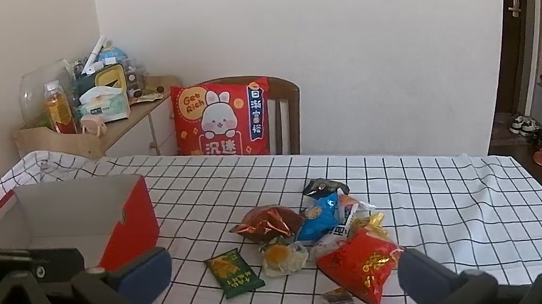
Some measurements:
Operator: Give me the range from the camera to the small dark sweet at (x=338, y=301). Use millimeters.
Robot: 372
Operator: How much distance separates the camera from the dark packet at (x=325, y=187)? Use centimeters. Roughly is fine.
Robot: 58
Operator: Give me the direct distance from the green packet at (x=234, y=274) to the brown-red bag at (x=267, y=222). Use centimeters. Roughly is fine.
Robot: 9
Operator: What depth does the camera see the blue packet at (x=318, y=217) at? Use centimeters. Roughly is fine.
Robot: 49
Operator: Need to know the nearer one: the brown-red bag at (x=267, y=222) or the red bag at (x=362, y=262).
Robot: red bag
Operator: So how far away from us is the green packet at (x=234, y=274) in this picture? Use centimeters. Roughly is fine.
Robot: 44
